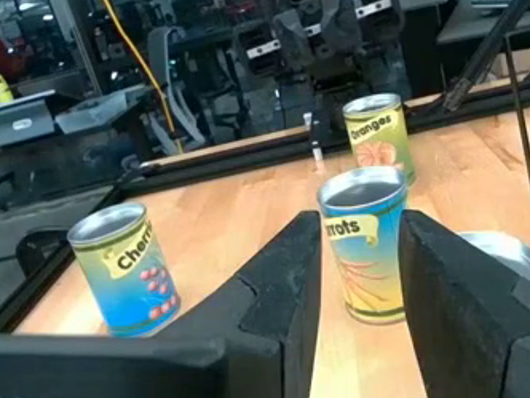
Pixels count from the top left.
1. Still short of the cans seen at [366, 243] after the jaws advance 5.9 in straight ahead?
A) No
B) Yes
B) Yes
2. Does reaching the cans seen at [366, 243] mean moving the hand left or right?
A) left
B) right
B) right
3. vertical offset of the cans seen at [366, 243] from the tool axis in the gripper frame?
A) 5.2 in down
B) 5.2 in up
A) 5.2 in down
